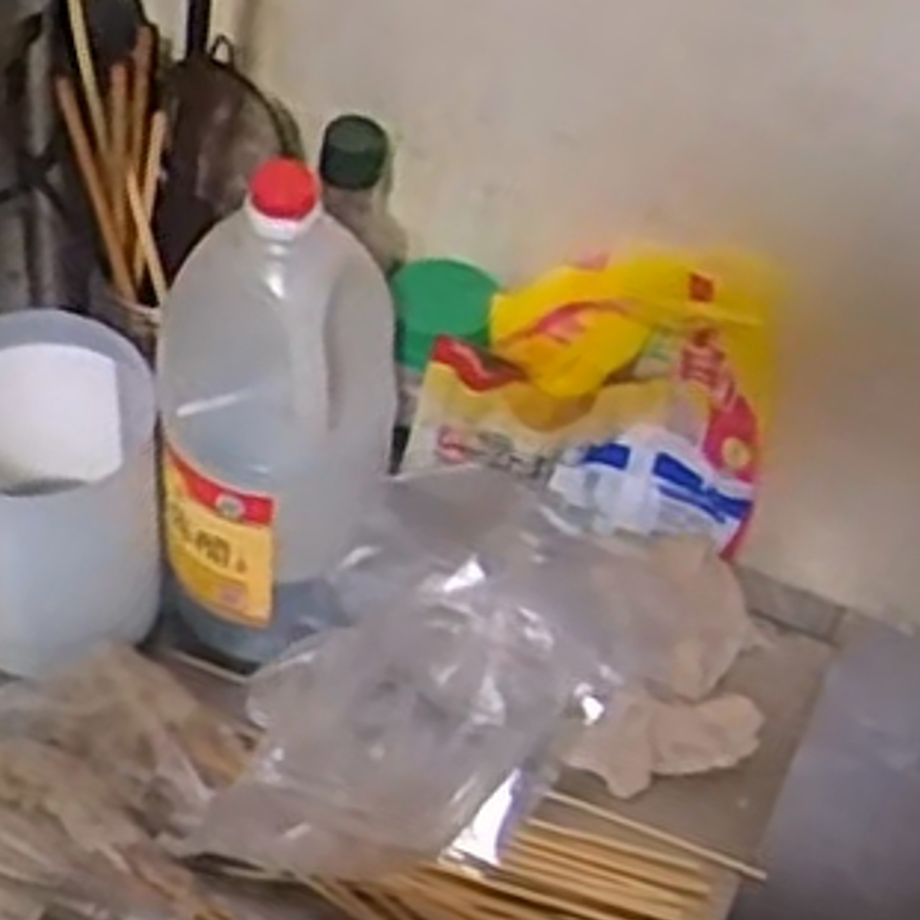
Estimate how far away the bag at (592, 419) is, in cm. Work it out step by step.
Edges: (423, 356), (767, 433)
Real span ≈ 18.3 cm
Apparent span = sqrt((767 - 423)^2 + (433 - 356)^2) = 353 px
Focal length ≈ 1760 px
Distance from the camera = focal length * real span / apparent span = 1760 * 18.3 / 353 = 91.2 cm
